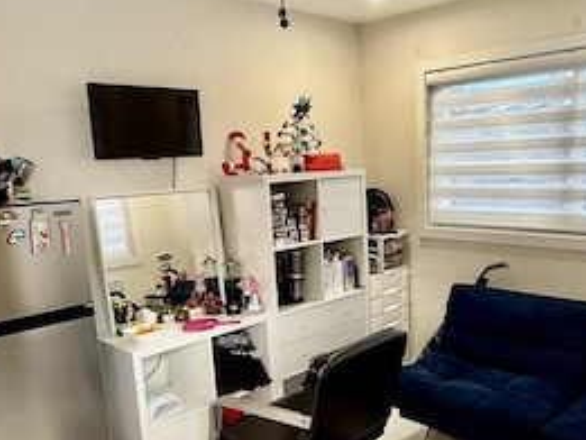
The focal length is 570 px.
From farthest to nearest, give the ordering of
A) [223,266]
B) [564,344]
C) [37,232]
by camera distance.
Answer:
1. [223,266]
2. [564,344]
3. [37,232]

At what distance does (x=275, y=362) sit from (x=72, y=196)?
1.34m

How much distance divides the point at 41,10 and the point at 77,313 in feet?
4.50

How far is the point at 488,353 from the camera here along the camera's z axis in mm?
3064

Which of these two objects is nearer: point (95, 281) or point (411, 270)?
point (95, 281)

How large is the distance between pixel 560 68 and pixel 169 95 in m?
2.07

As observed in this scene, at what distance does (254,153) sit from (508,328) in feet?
5.89

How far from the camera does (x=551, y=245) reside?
3.09 meters

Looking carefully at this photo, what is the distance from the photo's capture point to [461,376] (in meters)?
2.95

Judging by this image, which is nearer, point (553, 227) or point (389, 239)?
point (553, 227)

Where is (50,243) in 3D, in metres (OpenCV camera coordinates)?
(-0.89, 0.10, 2.30)

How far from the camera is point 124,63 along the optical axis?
9.91ft

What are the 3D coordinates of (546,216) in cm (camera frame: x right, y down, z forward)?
(147, -1, 314)

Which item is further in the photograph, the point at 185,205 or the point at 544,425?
the point at 185,205

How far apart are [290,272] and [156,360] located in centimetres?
96

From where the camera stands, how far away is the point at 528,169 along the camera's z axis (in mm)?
3195

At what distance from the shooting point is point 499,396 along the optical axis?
2609 millimetres

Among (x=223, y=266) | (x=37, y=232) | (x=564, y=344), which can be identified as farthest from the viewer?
(x=223, y=266)

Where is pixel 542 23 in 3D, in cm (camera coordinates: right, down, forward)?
(137, -106, 305)

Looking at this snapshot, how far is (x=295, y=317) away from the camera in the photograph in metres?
3.31

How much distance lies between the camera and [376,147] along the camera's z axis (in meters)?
4.06

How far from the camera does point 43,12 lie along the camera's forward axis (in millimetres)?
2778

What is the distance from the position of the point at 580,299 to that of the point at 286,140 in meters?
1.97
